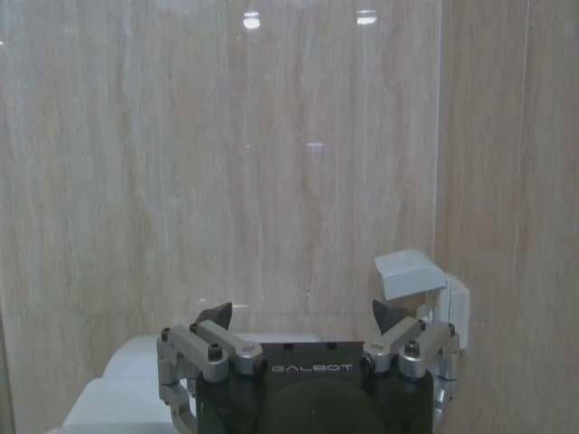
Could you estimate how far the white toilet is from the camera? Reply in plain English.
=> Roughly 45.4 cm from the viewpoint.
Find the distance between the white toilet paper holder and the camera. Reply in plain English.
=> It's 53.3 cm away.
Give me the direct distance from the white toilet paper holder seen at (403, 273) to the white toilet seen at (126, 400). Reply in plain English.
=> Approximately 49.3 cm.
